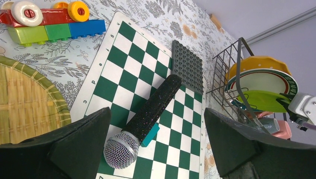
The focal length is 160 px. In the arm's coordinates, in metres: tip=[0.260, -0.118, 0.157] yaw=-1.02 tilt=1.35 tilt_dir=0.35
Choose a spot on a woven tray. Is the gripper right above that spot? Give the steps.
Woven tray: pixel (22, 100)
Where the gripper would land: (95, 130)
Gap right in the image ≈ -0.099 m
Gap up in the image ≈ 0.023 m
Image right, in the arm's axes = (cos(yaw), sin(yaw)) = (cos(-1.02), sin(-1.02)) = (0.523, -0.852)
Image up, in the arm's axes = (-sin(yaw), cos(yaw)) = (0.852, 0.523)
Move = gap right × image right + gap up × image up = -0.099 × (0.523, -0.852) + 0.023 × (0.852, 0.523) = (-0.032, 0.096) m
New position = tip + move = (0.260, -0.118) + (-0.032, 0.096) = (0.228, -0.022) m
Length of the move = √((-0.032)² + 0.096²) = 0.101 m
Lined up (within 0.02 m)? 0.101 ≥ 0.02, so no
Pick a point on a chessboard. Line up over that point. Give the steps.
Chessboard: pixel (123, 67)
Where the gripper would land: (95, 130)
Gap right in the image ≈ 0.034 m
Gap up in the image ≈ 0.127 m
Image right, in the arm's axes = (cos(yaw), sin(yaw)) = (cos(-1.02), sin(-1.02)) = (0.523, -0.852)
Image up, in the arm's axes = (-sin(yaw), cos(yaw)) = (0.852, 0.523)
Move = gap right × image right + gap up × image up = 0.034 × (0.523, -0.852) + 0.127 × (0.852, 0.523) = (0.126, 0.037) m
New position = tip + move = (0.260, -0.118) + (0.126, 0.037) = (0.386, -0.081) m
Length of the move = √(0.126² + 0.037²) = 0.131 m
Lined up before moving (within 0.02 m)? 0.131 ≥ 0.02, so no
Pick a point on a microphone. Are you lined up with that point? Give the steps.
Microphone: pixel (149, 112)
Where the gripper would land: (95, 130)
Gap right in the image ≈ 0.075 m
Gap up in the image ≈ 0.036 m
Image right, in the arm's axes = (cos(yaw), sin(yaw)) = (cos(-1.02), sin(-1.02)) = (0.523, -0.852)
Image up, in the arm's axes = (-sin(yaw), cos(yaw)) = (0.852, 0.523)
Move = gap right × image right + gap up × image up = 0.075 × (0.523, -0.852) + 0.036 × (0.852, 0.523) = (0.070, -0.045) m
New position = tip + move = (0.260, -0.118) + (0.070, -0.045) = (0.330, -0.163) m
Length of the move = √(0.070² + (-0.045)²) = 0.083 m
Lined up (within 0.02 m)? 0.083 ≥ 0.02, so no
